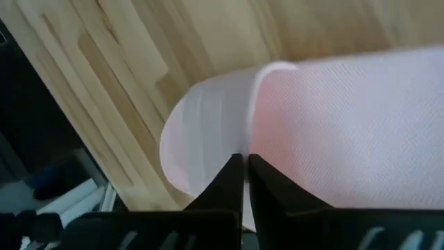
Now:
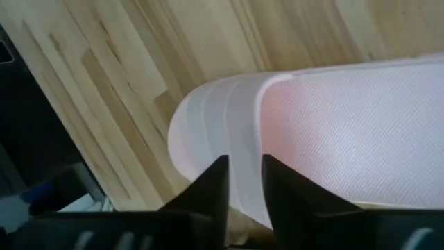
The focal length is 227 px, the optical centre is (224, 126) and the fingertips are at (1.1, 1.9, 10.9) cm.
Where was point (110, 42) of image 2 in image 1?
[107, 20]
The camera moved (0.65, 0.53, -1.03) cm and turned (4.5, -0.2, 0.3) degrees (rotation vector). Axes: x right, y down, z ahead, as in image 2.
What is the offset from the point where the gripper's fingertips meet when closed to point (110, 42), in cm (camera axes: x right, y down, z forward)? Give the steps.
In image 1: (107, 20)
Lens distortion: small
Without the rotation = (107, 20) rotated by (-4.5, 0.2, -0.3) degrees = (111, 42)
Shift in x = 111 − 110 = 1 px, too small to triangulate
Depth by eye ≈ 26.6 cm
Right of the camera ≈ -13.5 cm
Down from the camera ≈ -10.1 cm
Offset = (right, down, depth) − fingertips = (-13.5, -10.1, 26.6) − (1.1, 1.9, 10.9) = (-14.6, -12.0, 15.7) cm
Between the fingers? no
